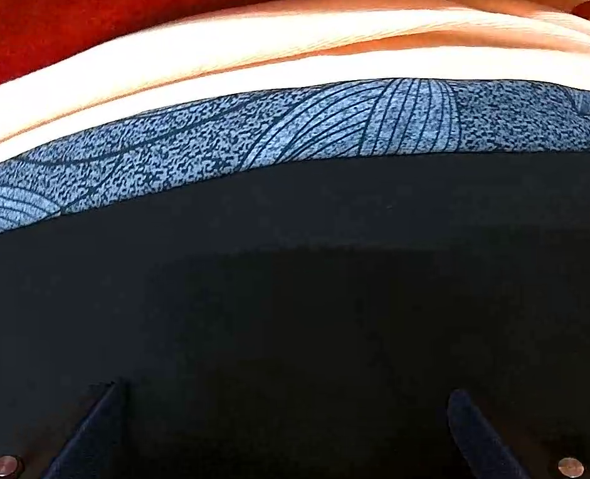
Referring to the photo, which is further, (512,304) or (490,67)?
(490,67)

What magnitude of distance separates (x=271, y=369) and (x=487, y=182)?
0.100 metres

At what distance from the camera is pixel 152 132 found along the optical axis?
13.6 centimetres

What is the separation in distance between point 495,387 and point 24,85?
0.861ft

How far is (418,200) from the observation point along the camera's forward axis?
127 millimetres

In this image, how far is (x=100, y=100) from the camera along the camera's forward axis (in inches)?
6.41

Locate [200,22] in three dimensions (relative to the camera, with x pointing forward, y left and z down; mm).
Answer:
(166, 46, -109)

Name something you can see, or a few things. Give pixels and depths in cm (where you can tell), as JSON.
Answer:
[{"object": "peach-coloured fabric", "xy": [282, 39], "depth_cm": 16.0}, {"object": "pants", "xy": [282, 271], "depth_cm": 12.2}, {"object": "speckled grey-blue band", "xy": [345, 127]}]

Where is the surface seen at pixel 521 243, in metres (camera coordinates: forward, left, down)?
(0.121, -0.080, 0.000)

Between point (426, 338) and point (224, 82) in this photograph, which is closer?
point (426, 338)

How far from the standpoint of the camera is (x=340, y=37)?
0.521ft

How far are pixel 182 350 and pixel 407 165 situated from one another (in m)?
0.099

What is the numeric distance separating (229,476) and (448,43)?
20.1cm

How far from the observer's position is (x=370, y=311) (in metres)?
0.116

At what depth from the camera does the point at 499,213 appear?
0.124 meters

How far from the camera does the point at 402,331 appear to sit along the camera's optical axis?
11.3 cm

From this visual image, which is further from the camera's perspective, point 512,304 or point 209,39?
point 209,39

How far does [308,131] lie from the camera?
0.442ft
